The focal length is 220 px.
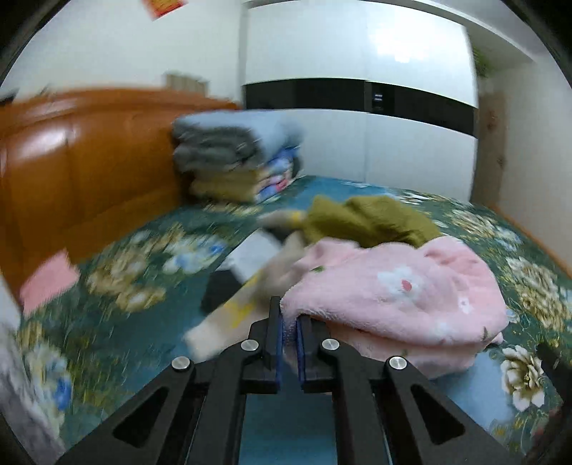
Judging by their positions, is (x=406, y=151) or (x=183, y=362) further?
(x=406, y=151)

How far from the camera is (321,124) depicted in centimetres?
162.3

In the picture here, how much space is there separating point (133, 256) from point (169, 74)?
1.097 m

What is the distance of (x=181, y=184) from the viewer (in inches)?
38.82

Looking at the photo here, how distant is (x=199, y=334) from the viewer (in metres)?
0.308

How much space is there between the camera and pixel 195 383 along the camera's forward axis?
6.1 centimetres

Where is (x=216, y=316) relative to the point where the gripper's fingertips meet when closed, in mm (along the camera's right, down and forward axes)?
(-115, 86, 212)

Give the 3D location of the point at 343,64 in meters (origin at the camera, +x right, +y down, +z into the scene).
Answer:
(0.485, -1.497, 1.317)

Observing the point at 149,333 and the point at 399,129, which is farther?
the point at 399,129

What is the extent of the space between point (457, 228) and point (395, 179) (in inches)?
40.76

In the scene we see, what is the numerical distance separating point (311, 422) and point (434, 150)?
78.67 inches

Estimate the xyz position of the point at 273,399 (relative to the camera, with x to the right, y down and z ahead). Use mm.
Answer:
(-15, 199, 231)

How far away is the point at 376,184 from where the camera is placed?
5.566 feet

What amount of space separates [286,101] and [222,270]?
1.766 m

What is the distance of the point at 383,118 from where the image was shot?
56.76 inches

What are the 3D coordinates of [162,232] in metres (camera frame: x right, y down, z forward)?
(-0.451, -0.046, 0.718)

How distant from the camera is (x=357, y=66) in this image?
4.234 ft

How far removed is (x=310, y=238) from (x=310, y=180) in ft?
3.769

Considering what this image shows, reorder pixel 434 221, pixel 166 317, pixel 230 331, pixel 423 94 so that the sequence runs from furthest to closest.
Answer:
pixel 423 94 > pixel 434 221 > pixel 166 317 > pixel 230 331

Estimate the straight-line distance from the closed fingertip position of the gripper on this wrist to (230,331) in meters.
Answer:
0.227

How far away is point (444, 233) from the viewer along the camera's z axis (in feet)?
2.257

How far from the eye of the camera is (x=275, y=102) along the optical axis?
163.8cm

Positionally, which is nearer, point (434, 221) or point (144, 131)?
point (144, 131)

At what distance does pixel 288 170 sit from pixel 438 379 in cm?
122.4

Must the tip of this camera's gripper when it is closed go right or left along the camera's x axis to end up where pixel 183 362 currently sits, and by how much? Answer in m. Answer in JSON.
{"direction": "left", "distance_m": 0.037}

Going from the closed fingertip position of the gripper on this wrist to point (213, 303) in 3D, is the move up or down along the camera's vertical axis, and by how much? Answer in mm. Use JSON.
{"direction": "down", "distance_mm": 70}

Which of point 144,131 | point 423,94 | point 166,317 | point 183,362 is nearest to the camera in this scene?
point 183,362
